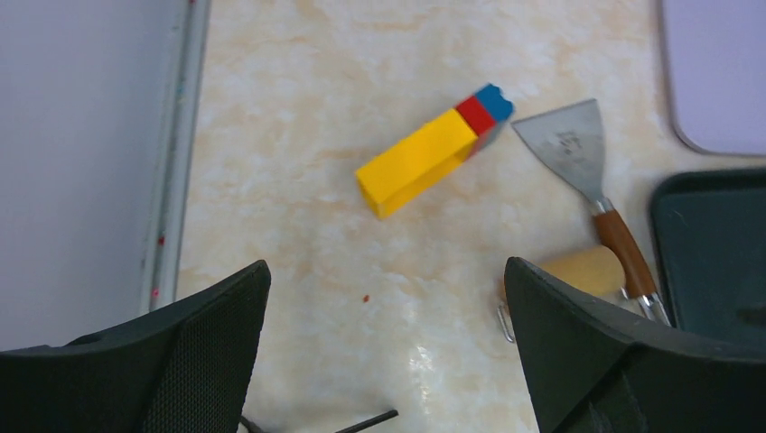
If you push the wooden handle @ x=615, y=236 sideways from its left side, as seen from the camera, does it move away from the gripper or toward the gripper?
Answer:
away from the gripper
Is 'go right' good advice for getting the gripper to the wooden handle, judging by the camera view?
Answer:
yes
